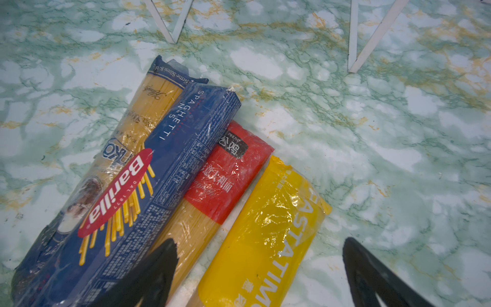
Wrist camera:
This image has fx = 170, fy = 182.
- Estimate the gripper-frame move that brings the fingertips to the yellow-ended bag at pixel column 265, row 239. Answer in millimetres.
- It's 8 millimetres to the right, 65 millimetres down and 53 millimetres forward.
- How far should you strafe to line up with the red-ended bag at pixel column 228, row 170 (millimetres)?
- Looks like 32 millimetres to the left.
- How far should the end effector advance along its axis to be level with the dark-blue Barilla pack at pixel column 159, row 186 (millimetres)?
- It's 61 millimetres.
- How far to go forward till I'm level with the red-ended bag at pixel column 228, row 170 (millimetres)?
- 100 millimetres in the pointing direction.
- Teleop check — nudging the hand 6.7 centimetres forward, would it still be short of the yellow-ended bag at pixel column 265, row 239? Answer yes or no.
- no
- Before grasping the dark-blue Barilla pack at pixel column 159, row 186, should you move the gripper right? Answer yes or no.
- no
